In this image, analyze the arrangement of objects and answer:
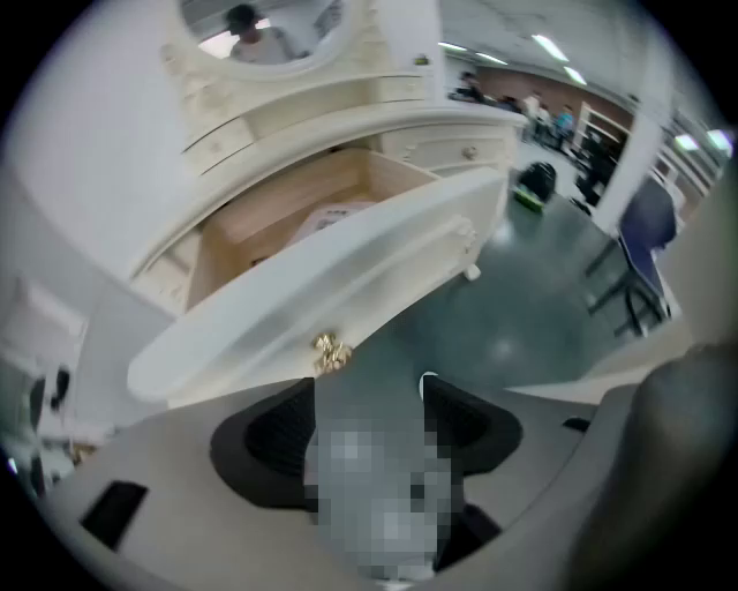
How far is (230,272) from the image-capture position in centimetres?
23.0

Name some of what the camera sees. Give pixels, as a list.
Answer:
- gold knob (331, 352)

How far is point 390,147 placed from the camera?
0.222 meters

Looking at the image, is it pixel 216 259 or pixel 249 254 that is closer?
pixel 216 259

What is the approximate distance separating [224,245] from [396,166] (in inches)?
11.84

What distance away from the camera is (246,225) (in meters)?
0.251

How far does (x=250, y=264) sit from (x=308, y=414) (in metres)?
0.252

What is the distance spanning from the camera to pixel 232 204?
0.216 m

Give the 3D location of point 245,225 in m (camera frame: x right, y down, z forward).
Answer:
(-0.215, -0.119, 0.250)

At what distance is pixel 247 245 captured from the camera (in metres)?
0.262

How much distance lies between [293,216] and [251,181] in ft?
0.395

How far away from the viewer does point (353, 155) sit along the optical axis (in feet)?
0.813

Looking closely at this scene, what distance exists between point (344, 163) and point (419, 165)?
0.435 ft

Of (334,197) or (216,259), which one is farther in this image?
(334,197)

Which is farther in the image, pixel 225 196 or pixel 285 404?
pixel 225 196

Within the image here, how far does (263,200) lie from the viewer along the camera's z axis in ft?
0.781

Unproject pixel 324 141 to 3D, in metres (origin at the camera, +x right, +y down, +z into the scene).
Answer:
(-0.056, -0.187, 0.168)

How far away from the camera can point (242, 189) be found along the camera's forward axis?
0.158 meters
